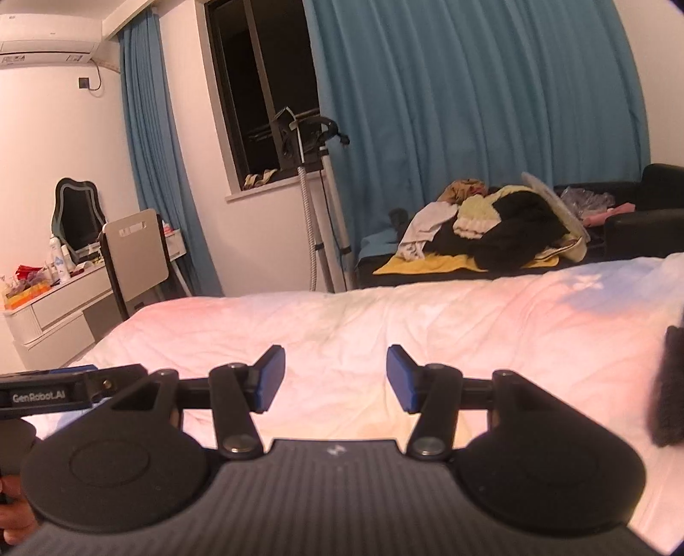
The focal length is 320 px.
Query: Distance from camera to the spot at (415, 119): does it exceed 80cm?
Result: Yep
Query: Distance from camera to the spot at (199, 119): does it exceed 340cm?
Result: Nope
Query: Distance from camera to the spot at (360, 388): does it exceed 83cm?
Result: Nope
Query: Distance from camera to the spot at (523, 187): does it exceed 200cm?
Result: Nope
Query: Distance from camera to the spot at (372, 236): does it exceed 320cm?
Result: Nope
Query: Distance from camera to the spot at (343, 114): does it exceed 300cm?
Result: Nope
